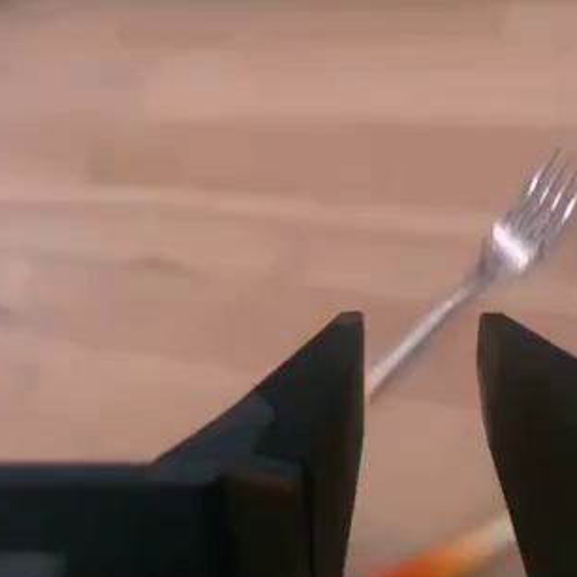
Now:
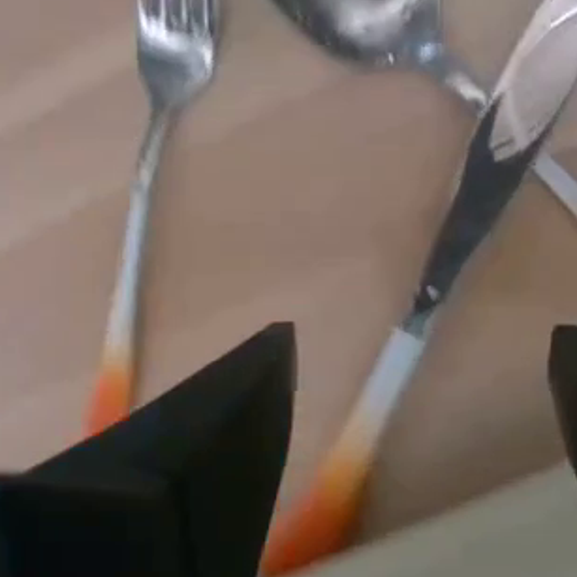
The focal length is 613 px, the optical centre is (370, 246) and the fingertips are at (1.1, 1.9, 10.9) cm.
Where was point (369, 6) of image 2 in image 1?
out of view
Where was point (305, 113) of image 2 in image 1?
[566, 327]
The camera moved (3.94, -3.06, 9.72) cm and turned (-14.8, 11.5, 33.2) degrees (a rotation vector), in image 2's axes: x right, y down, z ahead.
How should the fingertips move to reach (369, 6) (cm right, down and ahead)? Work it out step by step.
In image 1: out of view, so can't triangulate
Depth ≈ 16.6 cm
Right of the camera = (x − centre x) × depth ÷ focal length = (369 − 370) × 16.6 ÷ 613 = 0.0 cm
Down from the camera = (y − centre y) × depth ÷ focal length = (6 − 246) × 16.6 ÷ 613 = -6.5 cm
From the fingertips = (right, down, depth) − fingertips = (0.0, -6.5, 16.6) − (1.1, 1.9, 10.9) = (-1.1, -8.4, 5.7) cm
Would the fingertips close on that exact spot? no
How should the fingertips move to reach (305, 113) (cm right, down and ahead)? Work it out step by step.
In image 1: (566, 327)
Lens distortion: small
Corrected for the turn = (566, 327) rotated by (14.8, -11.5, -33.2) degrees = (413, 92)
Shift in x = 413 − 305 = 108 px
Pixels from centre = 413 − 370 = 43 px
Depth = (focal length × move right − pixels from centre × move ahead) ÷ shift = (613 × 3.94 − 43 × 9.72) ÷ 108 = (2415.22 − 417.96) ÷ 108 = 1997.26 ÷ 108 = 18.5 cm
Right of the camera = (x − centre x) × depth ÷ focal length = (305 − 370) × 18.5 ÷ 613 = -2.0 cm
Down from the camera = (y − centre y) × depth ÷ focal length = (113 − 246) × 18.5 ÷ 613 = -4.0 cm
From the fingertips = (right, down, depth) − fingertips = (-2.0, -4.0, 18.5) − (1.1, 1.9, 10.9) = (-3.1, -5.9, 7.6) cm
Would the fingertips close on that exact spot? no
